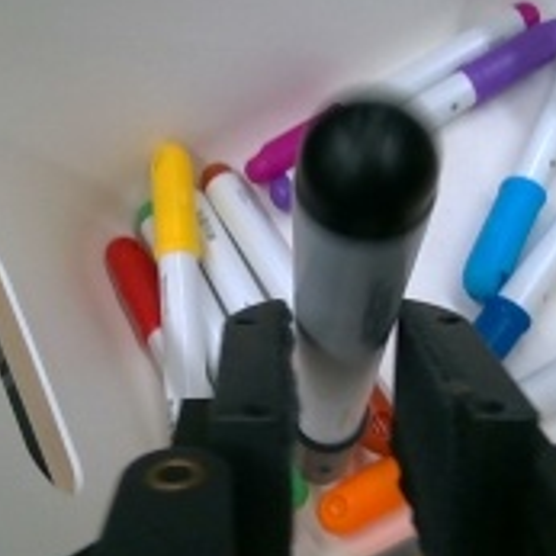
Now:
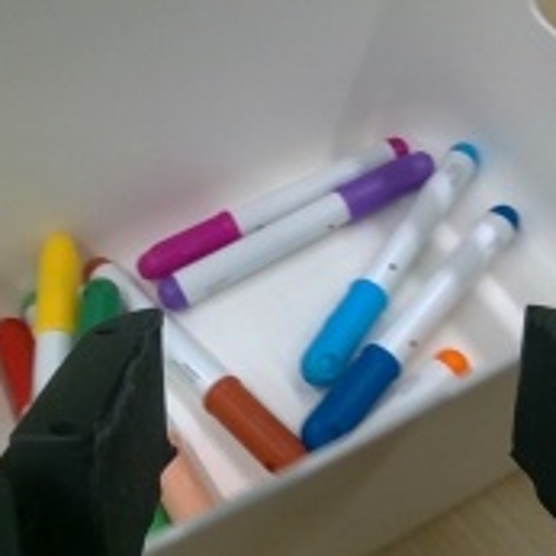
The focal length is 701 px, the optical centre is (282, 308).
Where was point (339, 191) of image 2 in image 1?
[464, 70]
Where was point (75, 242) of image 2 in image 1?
[187, 152]
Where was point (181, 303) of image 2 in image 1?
[296, 204]
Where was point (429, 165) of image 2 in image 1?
out of view
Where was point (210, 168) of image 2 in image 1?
[323, 55]
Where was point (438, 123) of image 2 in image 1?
out of view
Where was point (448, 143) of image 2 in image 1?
out of view
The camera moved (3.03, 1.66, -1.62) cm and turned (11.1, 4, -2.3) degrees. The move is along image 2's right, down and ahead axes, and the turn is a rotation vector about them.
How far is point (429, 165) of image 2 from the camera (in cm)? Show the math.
Match in image 1: out of view, so can't triangulate
Estimated depth ≈ 31.0 cm
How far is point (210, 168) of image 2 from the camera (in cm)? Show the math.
Match in image 1: (323, 55)
Lens distortion: small
With the camera's turn undone = (323, 55) rotated by (-11.1, -4, 2.3) degrees = (280, 201)
Shift in x = 280 - 210 = 70 px
Pixels from centre = 280 - 282 = -2 px
Depth = (focal length * move right - pixels from centre * move ahead) / shift = (701 * 3.03 - (-2) * (-1.62)) / 70 = (2124.03 - 3.24) / 70 = 2120.79 / 70 = 30.3 cm
